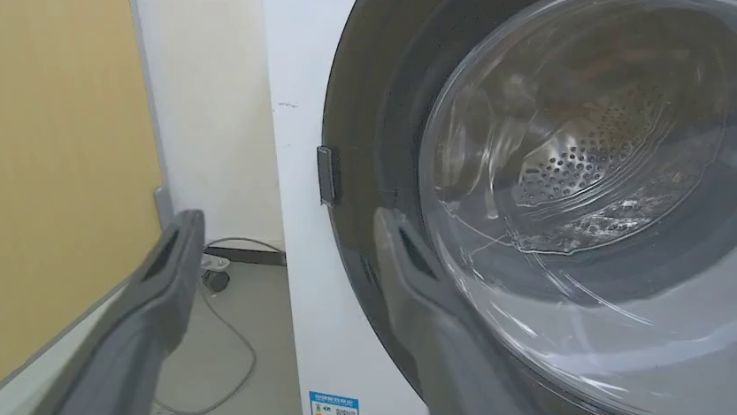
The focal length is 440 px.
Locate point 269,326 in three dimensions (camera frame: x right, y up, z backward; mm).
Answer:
(-219, -265, -935)

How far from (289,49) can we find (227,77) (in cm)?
62.3

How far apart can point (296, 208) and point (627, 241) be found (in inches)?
13.39

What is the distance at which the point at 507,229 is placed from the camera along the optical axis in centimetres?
49.1

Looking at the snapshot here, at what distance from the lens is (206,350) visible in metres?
0.87

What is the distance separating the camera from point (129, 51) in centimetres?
89.8

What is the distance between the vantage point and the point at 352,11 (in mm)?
367

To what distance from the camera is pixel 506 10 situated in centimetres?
36.6

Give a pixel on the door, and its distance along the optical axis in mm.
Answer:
[602,190], 465 mm

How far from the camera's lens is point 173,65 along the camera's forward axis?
3.133 ft

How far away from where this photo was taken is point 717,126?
0.42m

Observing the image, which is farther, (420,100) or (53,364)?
(53,364)

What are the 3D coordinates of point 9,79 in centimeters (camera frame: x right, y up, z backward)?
(-60.6, 21.8, -63.0)

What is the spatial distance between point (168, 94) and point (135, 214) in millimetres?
307

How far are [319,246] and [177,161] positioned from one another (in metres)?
0.74

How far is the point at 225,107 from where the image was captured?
98.4cm

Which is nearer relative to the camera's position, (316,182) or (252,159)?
(316,182)
